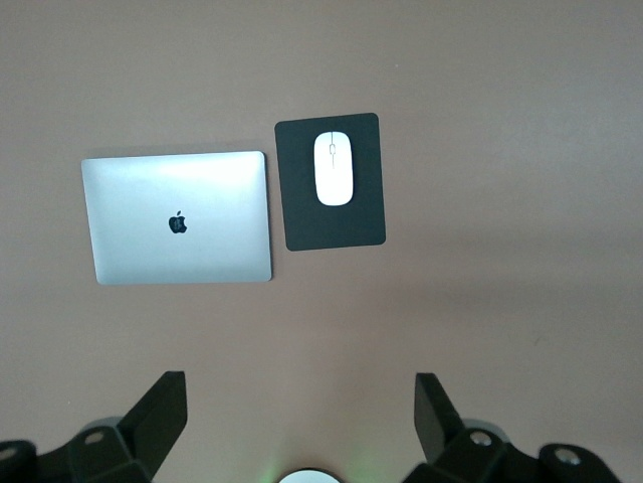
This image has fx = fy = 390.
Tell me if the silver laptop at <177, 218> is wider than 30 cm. Nope
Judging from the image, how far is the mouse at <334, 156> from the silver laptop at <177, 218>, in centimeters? 27.6
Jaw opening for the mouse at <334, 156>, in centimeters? 5.8
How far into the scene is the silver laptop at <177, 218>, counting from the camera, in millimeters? 640
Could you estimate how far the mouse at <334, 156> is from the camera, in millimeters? 604
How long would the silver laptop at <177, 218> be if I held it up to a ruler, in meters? 0.304
